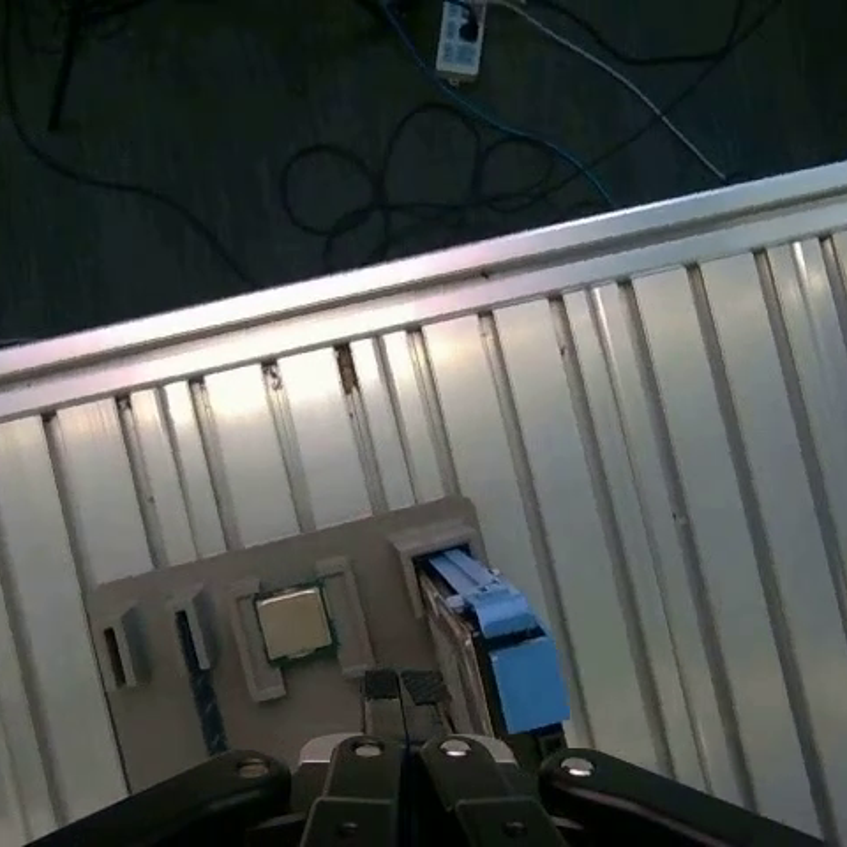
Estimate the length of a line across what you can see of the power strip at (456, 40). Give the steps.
Actual size ≈ 7.6 cm
Opposite edges: (440, 38), (482, 44)
Apparent size = √((482 - 440)² + (44 - 38)²) = 42 px
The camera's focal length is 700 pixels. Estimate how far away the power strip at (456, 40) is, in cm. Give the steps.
Distance = focal length × actual size / apparent size = 700 × 7.6 / 42 = 126.7 cm
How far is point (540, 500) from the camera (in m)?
0.379
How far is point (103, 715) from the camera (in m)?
0.364
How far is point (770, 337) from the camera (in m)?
0.387
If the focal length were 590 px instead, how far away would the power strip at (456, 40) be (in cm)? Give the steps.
Distance = focal length × actual size / apparent size = 590 × 7.6 / 42 = 106.8 cm
